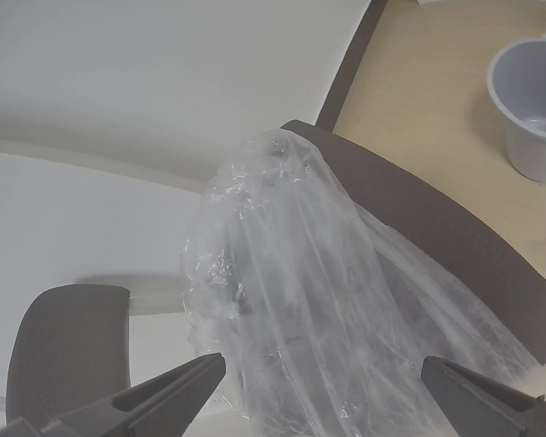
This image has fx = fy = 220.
In this image, the depth of the spot at pixel x=504, y=153 is roughly 0.34 m.
Relative to the camera, the spot at pixel x=357, y=164 sits at a depth of 0.18 m.
Depth comparison of the spot at pixel x=209, y=86 and the spot at pixel x=470, y=244: the farther is the spot at pixel x=209, y=86.
Of the two, the spot at pixel x=447, y=271 and the spot at pixel x=404, y=79, the farther is the spot at pixel x=404, y=79.
The Euclidean distance from the spot at pixel x=470, y=244 to the spot at pixel x=209, y=86 measures 0.74 m.
The spot at pixel x=164, y=161 appears at a camera distance of 0.63 m.
Going straight from the spot at pixel x=447, y=271 to the spot at pixel x=164, y=161 covers 0.70 m.
